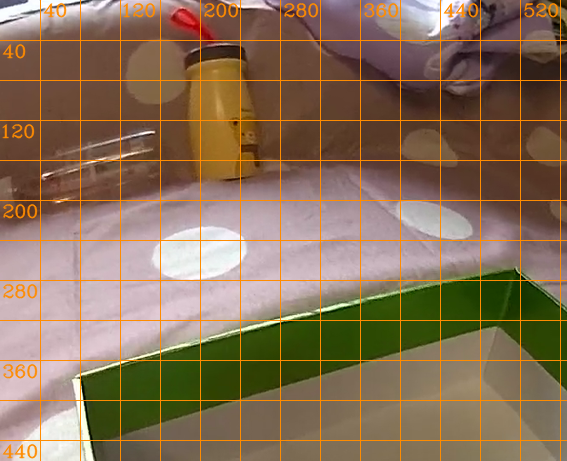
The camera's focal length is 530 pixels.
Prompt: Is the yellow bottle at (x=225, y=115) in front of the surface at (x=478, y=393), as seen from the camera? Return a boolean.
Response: False

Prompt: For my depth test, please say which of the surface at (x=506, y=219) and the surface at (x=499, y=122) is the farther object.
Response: The surface at (x=499, y=122).

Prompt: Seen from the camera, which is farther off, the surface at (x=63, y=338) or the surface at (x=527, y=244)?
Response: The surface at (x=527, y=244).

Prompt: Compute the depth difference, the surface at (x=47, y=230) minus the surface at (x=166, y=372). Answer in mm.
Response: About 234mm.

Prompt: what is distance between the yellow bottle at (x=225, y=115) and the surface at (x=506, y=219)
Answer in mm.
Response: About 282mm.

